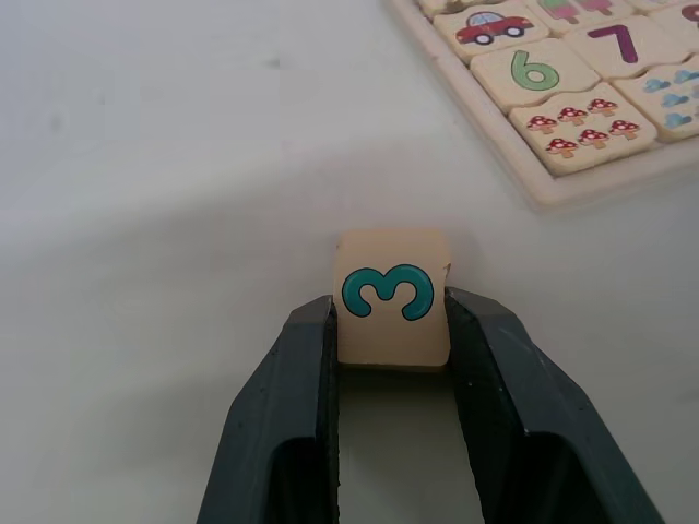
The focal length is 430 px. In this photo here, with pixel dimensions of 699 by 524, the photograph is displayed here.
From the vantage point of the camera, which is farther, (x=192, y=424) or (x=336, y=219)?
(x=336, y=219)

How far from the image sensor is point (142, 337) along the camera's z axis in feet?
0.339

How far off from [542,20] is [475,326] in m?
0.134

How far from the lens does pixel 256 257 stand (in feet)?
0.374

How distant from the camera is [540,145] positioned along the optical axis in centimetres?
12.4

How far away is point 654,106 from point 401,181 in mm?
82

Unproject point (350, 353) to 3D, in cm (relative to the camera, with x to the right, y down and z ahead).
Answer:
(0.0, 2.0, 9.2)

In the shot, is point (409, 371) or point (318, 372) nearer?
point (318, 372)

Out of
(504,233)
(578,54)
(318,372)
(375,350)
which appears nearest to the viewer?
(318,372)

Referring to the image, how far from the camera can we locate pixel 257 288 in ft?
0.358

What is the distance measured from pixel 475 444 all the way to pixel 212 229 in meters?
0.085

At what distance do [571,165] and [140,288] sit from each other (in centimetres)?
12.2

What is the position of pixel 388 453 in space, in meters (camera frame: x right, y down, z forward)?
(0.008, 0.040, 0.088)

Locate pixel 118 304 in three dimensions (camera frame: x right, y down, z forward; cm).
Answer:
(-5.9, 1.1, 10.8)

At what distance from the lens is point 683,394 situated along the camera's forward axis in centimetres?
9.2

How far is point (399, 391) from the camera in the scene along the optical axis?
0.095m

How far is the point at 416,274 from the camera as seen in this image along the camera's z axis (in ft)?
0.321

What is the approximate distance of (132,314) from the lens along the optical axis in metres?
0.107

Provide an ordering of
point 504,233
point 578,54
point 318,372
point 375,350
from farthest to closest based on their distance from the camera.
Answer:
point 578,54, point 504,233, point 375,350, point 318,372

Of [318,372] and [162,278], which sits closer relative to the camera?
[318,372]

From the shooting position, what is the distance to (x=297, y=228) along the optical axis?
118mm

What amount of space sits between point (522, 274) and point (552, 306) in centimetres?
1.0

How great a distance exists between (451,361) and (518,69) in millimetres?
104
